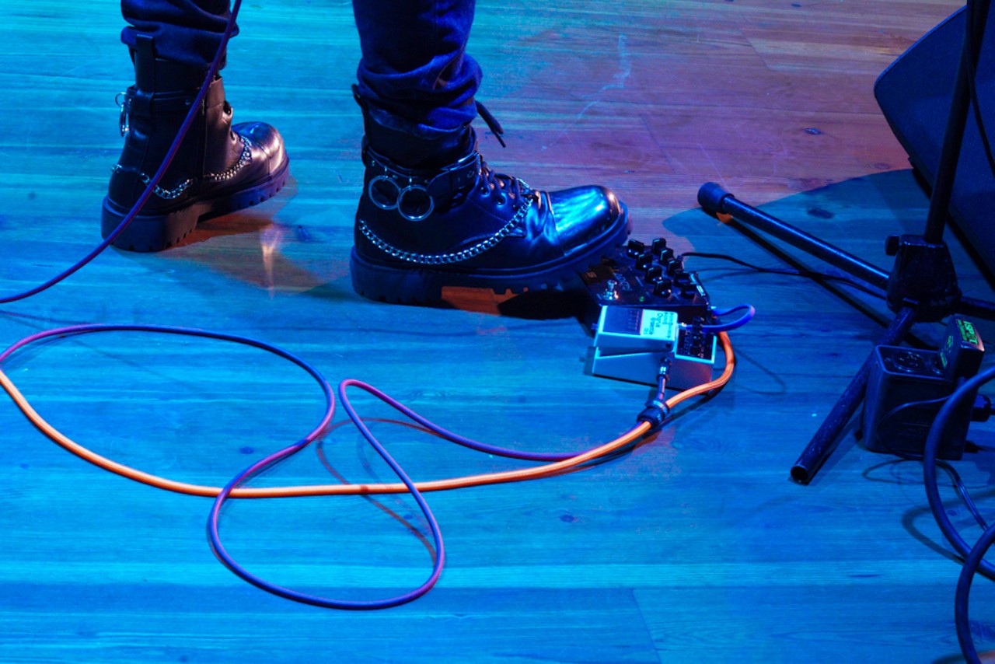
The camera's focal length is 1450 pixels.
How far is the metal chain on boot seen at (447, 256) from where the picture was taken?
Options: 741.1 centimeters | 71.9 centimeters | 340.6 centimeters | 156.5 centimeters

156.5 centimeters

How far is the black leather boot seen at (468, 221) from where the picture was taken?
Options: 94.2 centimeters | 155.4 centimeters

155.4 centimeters

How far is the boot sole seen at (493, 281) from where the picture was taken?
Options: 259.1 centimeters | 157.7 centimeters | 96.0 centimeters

157.7 centimeters

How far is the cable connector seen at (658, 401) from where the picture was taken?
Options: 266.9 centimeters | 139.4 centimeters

139.4 centimeters

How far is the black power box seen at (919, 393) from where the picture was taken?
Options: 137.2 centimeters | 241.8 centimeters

137.2 centimeters

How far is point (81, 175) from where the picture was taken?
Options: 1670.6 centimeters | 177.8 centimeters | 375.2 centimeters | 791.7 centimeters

177.8 centimeters

